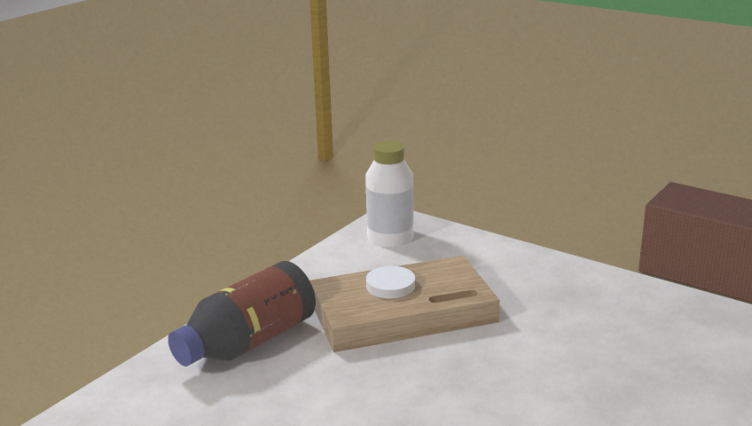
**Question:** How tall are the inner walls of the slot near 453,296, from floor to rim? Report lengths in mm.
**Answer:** 6

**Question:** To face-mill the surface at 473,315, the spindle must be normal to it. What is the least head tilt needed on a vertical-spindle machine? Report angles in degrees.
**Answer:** 90

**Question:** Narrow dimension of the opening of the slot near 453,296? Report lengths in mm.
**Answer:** 11

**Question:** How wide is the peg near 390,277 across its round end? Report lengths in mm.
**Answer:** 44

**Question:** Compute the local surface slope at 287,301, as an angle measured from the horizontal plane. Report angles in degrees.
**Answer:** 66

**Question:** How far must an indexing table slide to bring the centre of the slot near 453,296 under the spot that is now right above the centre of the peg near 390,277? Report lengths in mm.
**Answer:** 58

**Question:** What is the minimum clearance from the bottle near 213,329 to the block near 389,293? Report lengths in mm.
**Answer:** 5

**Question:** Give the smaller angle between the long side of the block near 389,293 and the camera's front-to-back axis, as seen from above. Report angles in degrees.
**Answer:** 74

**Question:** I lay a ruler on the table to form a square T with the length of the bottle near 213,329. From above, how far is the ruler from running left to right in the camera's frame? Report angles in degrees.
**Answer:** 44

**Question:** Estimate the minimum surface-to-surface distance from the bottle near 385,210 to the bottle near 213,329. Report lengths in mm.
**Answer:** 149

